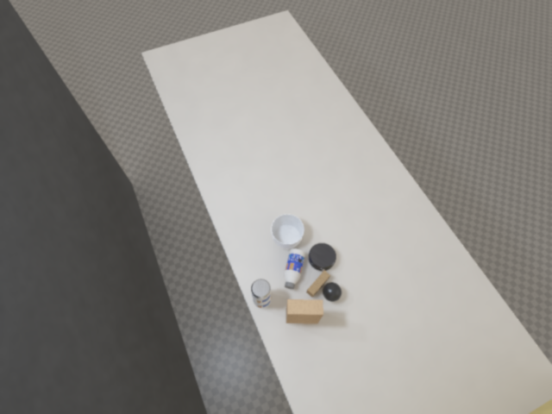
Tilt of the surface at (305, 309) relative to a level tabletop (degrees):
0
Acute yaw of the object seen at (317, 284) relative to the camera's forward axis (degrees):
41
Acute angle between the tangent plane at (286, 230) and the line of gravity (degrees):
90
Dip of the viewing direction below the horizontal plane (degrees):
63
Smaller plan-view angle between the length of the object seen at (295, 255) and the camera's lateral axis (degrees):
76
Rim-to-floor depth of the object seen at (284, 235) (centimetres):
6.1
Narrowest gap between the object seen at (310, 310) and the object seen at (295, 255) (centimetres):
5.6
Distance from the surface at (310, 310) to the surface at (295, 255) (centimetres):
20.3
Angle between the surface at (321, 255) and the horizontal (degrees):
0
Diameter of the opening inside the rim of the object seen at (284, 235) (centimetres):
9.9
